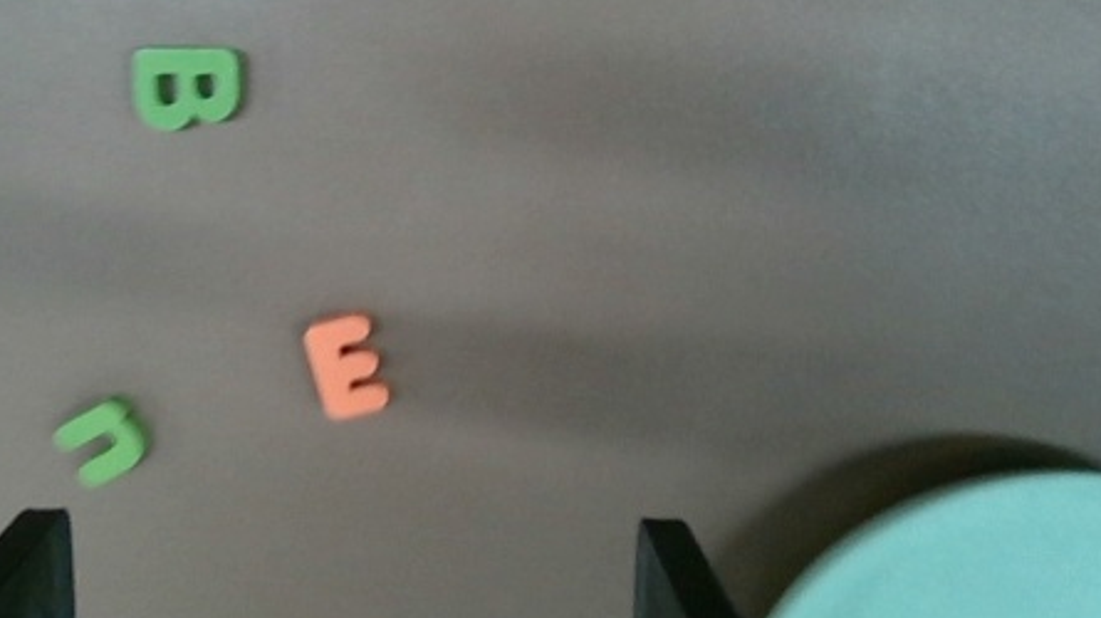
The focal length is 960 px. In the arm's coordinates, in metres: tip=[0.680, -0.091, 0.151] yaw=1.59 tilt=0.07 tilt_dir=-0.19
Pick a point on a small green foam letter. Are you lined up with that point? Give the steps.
Small green foam letter: at (186, 85)
Going straight down, the gripper lands at: (390, 325)
Error right in the image ≈ -0.060 m
Error up in the image ≈ 0.078 m
Image right, in the arm's axes = (cos(yaw), sin(yaw)) = (cos(1.59), sin(1.59)) = (-0.019, 1.000)
Image up, in the arm's axes = (-sin(yaw), cos(yaw)) = (-1.000, -0.019)
Move = error right × image right + error up × image up = -0.060 × (-0.019, 1.000) + 0.078 × (-1.000, -0.019) = (-0.077, -0.061) m
Goal = tip + move = (0.680, -0.091) + (-0.077, -0.061) = (0.603, -0.152) m
Distance to move = √((-0.077)² + (-0.061)²) = 0.098 m
Lined up (within 0.02 m)? 0.098 ≥ 0.02, so no
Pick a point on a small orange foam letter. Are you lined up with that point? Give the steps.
Small orange foam letter: at (345, 369)
Going straight down, the gripper lands at: (390, 325)
Error right in the image ≈ -0.014 m
Error up in the image ≈ -0.012 m
Image right, in the arm's axes = (cos(yaw), sin(yaw)) = (cos(1.59), sin(1.59)) = (-0.019, 1.000)
Image up, in the arm's axes = (-sin(yaw), cos(yaw)) = (-1.000, -0.019)
Move = error right × image right + error up × image up = -0.014 × (-0.019, 1.000) + (-0.012) × (-1.000, -0.019) = (0.012, -0.014) m
Goal = tip + move = (0.680, -0.091) + (0.012, -0.014) = (0.692, -0.105) m
Distance to move = √(0.012² + (-0.014)²) = 0.018 m
Lined up (within 0.02 m)? 0.018 < 0.02, so yes
